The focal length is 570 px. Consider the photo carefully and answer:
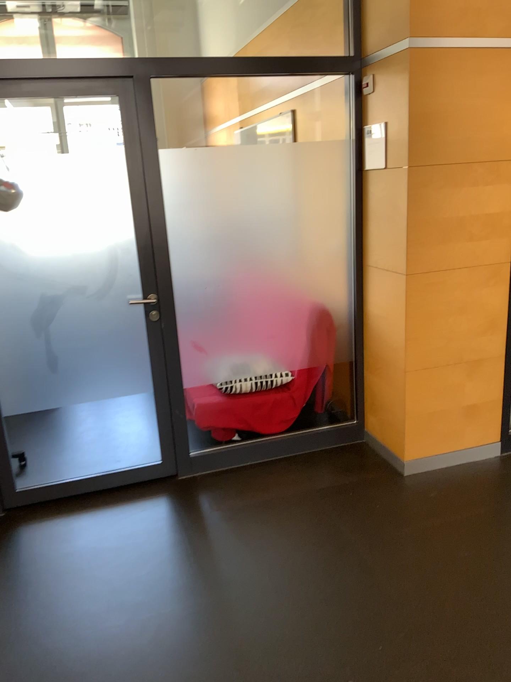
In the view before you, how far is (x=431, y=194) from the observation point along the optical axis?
268 cm

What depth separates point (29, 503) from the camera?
2891 mm

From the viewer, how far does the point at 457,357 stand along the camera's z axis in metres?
2.95

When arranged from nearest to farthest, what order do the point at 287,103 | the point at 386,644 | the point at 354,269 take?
the point at 386,644
the point at 354,269
the point at 287,103

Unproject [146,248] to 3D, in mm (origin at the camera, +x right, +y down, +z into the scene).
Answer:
(-538, -427, 2818)

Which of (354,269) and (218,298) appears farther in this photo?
(354,269)

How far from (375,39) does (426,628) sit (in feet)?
8.18

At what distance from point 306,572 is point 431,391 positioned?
1.18 m

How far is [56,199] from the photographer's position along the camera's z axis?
105 inches

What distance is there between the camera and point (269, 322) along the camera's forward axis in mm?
3148

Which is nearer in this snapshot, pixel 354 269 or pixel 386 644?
pixel 386 644

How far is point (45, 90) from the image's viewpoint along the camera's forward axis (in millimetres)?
2553

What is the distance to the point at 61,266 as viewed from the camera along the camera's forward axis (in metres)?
2.75

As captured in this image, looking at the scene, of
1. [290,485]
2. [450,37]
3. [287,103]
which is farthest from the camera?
[287,103]

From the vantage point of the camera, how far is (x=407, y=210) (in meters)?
2.67

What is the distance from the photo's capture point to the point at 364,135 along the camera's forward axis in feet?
9.39

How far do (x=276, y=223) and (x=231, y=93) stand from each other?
85.0 inches

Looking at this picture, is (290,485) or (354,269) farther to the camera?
(354,269)

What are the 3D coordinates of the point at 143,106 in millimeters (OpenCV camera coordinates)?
(-519, -1063, 2652)

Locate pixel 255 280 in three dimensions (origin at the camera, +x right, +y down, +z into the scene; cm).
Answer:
(1, -29, 305)

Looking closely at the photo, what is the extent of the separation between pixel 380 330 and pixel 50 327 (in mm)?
1715

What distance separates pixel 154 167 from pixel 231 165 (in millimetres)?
391

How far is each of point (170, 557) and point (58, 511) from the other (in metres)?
0.75
